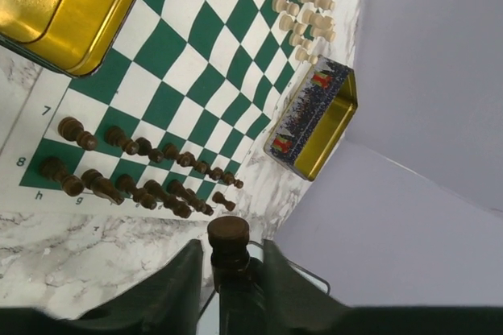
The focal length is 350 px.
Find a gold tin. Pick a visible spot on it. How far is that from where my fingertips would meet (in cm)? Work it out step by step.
Where the fingertips would meet: pixel (229, 241), depth ~ 14.9 cm
Gold tin: pixel (306, 133), depth ~ 51.1 cm
Forward = object depth - fingertip depth = 51.1 - 14.9 = 36.2 cm
Right of the fingertips ~ 9.5 cm
Down from the fingertips ~ -11.3 cm
Straight-line distance = sqrt(forward**2 + right**2 + down**2) = sqrt(36.2**2 + 9.5**2 + (-11.3)**2) = 39.1 cm
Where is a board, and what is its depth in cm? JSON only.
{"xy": [187, 84], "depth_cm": 31.6}
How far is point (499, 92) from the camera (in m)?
0.543
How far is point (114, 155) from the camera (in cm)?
29.0
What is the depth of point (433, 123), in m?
0.701
